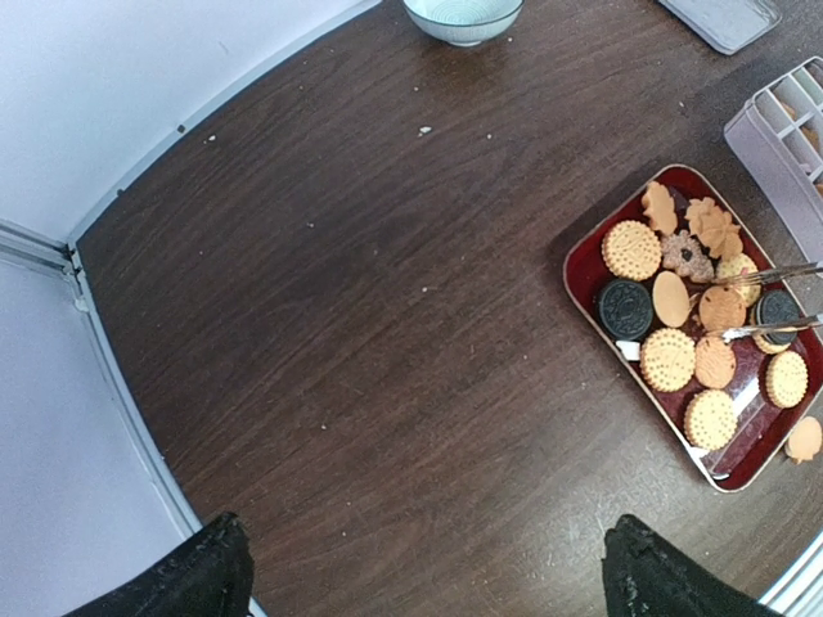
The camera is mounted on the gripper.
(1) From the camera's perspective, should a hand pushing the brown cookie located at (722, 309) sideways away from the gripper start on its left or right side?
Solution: Left
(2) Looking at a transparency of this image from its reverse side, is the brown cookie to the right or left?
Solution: Left
